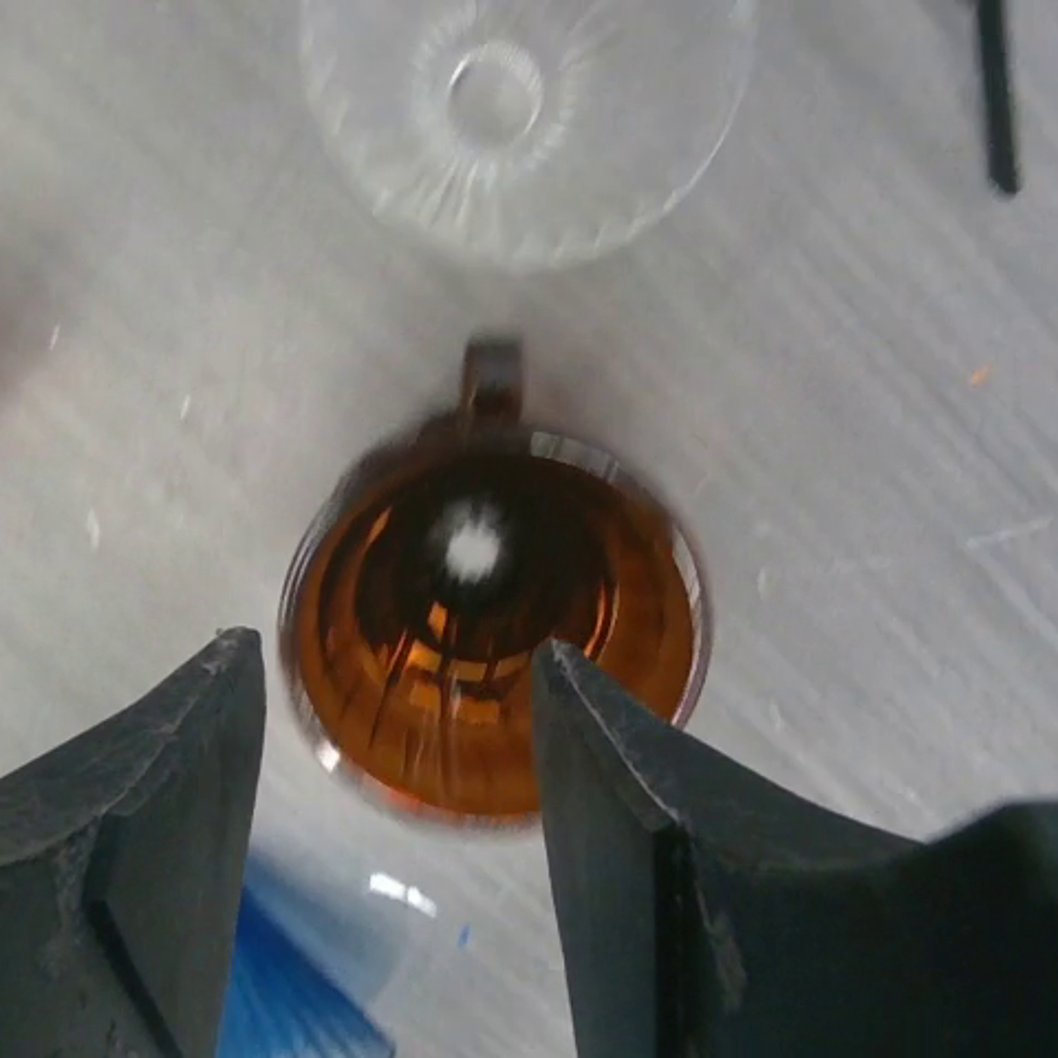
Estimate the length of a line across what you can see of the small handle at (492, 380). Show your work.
Actual size ≈ 2.2 cm
Opposite edges: (492, 336), (492, 424)
Size in the image = 424 - 336 = 88 px
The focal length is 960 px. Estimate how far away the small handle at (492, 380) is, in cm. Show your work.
Distance from the camera = focal length · actual size / size in the image = 960 · 2.2 / 88 = 24.0 cm
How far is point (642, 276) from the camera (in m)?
0.291
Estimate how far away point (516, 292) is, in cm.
29.1
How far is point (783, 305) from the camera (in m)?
0.293
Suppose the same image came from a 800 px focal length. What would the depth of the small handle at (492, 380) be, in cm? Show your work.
Distance from the camera = focal length · actual size / size in the image = 800 · 2.2 / 88 = 20.0 cm
